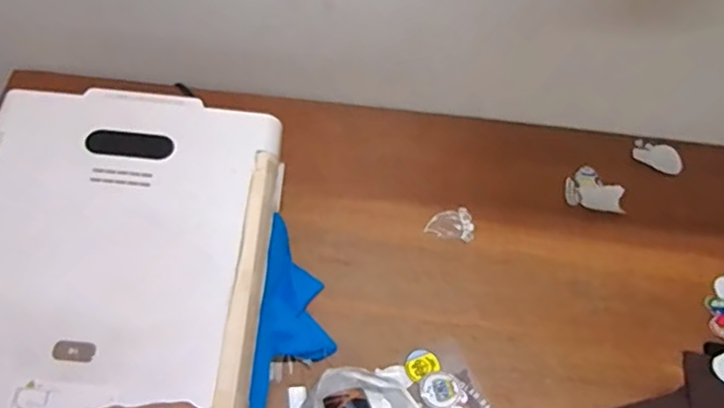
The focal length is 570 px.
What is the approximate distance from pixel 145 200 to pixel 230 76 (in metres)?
0.452

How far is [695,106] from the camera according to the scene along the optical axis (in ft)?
3.686

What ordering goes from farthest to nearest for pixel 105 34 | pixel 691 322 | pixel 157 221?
pixel 105 34, pixel 691 322, pixel 157 221

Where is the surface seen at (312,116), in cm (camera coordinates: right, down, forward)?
(-10.0, -16.7, 113.4)

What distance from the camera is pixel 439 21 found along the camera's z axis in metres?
1.075

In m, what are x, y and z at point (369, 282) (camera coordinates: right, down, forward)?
(0.008, 0.130, 0.924)

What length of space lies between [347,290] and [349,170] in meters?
0.241

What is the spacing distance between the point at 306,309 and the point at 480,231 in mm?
334

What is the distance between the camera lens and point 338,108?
1.164m

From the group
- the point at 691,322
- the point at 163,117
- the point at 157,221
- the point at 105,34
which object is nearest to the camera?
the point at 157,221

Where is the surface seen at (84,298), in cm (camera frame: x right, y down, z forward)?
(-34.0, 11.6, 66.2)

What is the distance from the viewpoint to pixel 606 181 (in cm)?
109.0

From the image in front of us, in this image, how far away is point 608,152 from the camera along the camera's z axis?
1.143m

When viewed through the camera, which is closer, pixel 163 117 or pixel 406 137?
pixel 163 117

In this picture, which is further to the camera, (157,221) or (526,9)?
(526,9)

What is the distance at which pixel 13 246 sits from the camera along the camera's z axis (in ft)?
2.268

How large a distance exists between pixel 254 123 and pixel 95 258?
0.947ft

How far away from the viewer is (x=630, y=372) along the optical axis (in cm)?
89.1

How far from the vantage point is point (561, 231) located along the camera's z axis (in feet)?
3.354

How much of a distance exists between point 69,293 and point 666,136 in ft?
3.563

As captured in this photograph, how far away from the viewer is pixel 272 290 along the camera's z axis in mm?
834

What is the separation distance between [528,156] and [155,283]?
737 mm

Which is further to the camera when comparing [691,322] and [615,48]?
[615,48]
